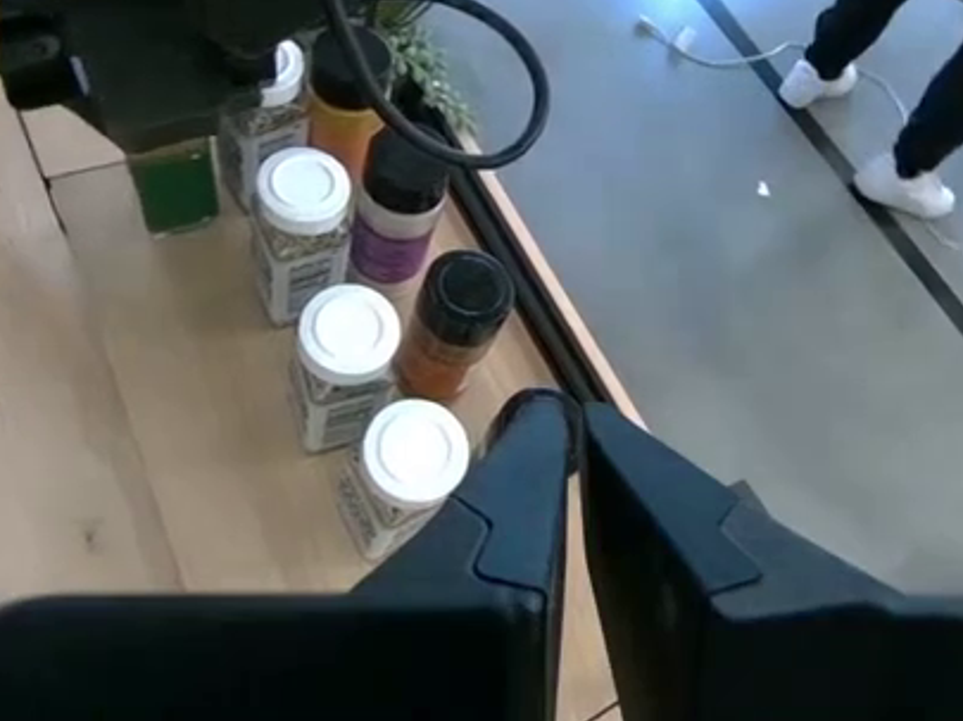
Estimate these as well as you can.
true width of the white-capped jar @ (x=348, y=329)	4.3 cm
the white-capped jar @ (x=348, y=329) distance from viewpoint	33.8 cm
